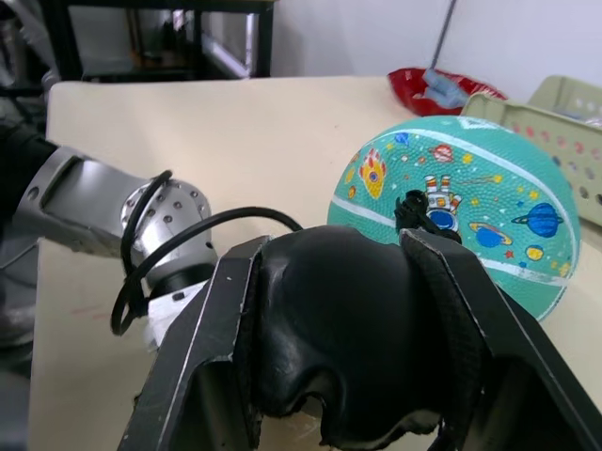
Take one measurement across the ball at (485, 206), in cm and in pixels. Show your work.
Actual size ≈ 14.8 cm
Edge pixels: (360, 149), (579, 249)
Size in the image = sqrt((579 - 360)^2 + (249 - 149)^2) = 241 px
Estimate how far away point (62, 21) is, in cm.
110.1
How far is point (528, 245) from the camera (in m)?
0.20
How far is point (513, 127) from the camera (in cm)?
45.0
